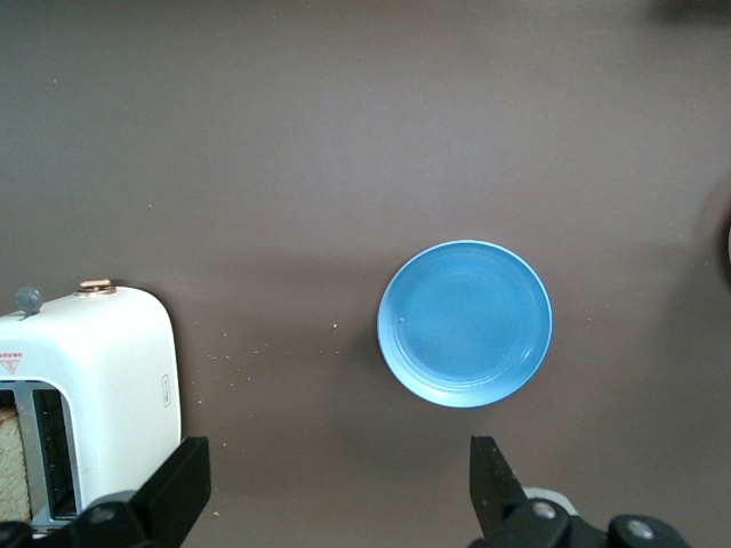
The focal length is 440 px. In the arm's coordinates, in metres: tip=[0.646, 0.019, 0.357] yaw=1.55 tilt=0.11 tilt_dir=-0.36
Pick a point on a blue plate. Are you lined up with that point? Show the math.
Blue plate: at (465, 320)
Spot straight below the gripper: (372, 271)
Gap right in the image ~ 0.108 m
Gap up in the image ~ -0.058 m
Image right, in the arm's axes = (cos(yaw), sin(yaw)) = (cos(1.55), sin(1.55)) = (0.021, 1.000)
Image up, in the arm's axes = (-sin(yaw), cos(yaw)) = (-1.000, 0.021)
Move = gap right * image right + gap up * image up = 0.108 * (0.021, 1.000) + (-0.058) * (-1.000, 0.021) = (0.060, 0.107) m
Target = tip + move = (0.646, 0.019) + (0.060, 0.107) = (0.706, 0.126) m
Length of the move = sqrt(0.060**2 + 0.107**2) = 0.123 m
Lined up (within 0.02 m)? 0.123 >= 0.02, so no
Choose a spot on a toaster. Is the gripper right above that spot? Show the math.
Toaster: at (89, 396)
Spot straight below the gripper: (372, 271)
Gap right in the image ~ -0.245 m
Gap up in the image ~ -0.079 m
Image right, in the arm's axes = (cos(yaw), sin(yaw)) = (cos(1.55), sin(1.55)) = (0.021, 1.000)
Image up, in the arm's axes = (-sin(yaw), cos(yaw)) = (-1.000, 0.021)
Move = gap right * image right + gap up * image up = -0.245 * (0.021, 1.000) + (-0.079) * (-1.000, 0.021) = (0.074, -0.247) m
Target = tip + move = (0.646, 0.019) + (0.074, -0.247) = (0.720, -0.228) m
Length of the move = sqrt(0.074**2 + (-0.247)**2) = 0.258 m
Lined up (within 0.02 m)? 0.258 >= 0.02, so no
